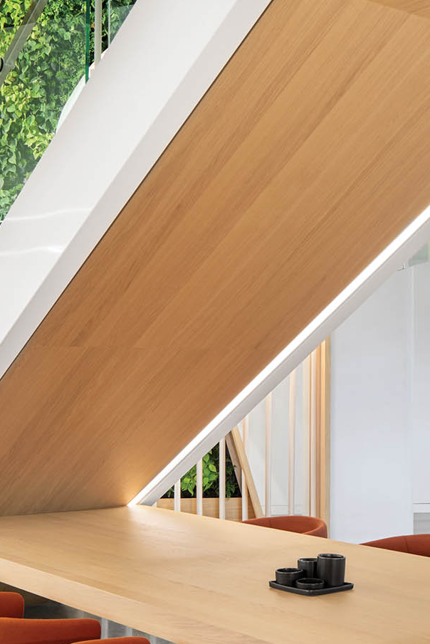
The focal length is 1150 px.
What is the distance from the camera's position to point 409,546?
6512 millimetres

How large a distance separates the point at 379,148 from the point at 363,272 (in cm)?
121

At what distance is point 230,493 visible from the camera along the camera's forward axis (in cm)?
1173

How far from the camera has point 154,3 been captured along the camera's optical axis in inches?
184

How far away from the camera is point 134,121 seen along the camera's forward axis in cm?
467

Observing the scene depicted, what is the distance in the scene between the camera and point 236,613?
432 centimetres

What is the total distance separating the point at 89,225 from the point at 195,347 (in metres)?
1.41

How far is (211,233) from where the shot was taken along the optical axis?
5244 mm

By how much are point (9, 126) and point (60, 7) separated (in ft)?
2.46

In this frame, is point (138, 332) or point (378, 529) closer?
point (138, 332)

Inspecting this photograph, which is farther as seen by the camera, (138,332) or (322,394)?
(322,394)

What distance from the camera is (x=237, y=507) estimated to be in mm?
10869

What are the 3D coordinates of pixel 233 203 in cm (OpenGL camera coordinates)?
(8, 53, -508)

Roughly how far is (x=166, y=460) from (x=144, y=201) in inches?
111

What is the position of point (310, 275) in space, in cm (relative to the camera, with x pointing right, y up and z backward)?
(50, 25, -597)

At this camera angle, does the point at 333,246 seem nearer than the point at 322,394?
Yes

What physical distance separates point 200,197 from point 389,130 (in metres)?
0.89

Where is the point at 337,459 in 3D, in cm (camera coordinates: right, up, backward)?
(103, -115, -989)

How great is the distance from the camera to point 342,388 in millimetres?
9868

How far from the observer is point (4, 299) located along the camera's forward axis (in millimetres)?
5634

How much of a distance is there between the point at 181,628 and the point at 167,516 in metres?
2.99
